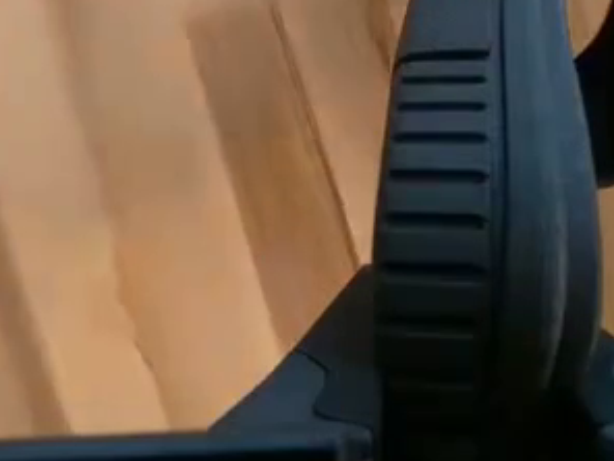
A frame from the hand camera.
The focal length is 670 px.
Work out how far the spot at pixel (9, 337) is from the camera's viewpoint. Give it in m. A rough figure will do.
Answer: 0.28m
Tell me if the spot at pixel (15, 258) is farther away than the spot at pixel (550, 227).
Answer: yes
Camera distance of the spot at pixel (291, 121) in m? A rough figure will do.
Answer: 0.29m
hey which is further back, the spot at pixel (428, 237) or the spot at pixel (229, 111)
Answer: the spot at pixel (229, 111)
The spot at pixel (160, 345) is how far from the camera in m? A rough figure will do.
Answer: 0.29m
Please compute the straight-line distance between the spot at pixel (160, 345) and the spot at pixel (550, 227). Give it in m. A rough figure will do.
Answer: 0.24m
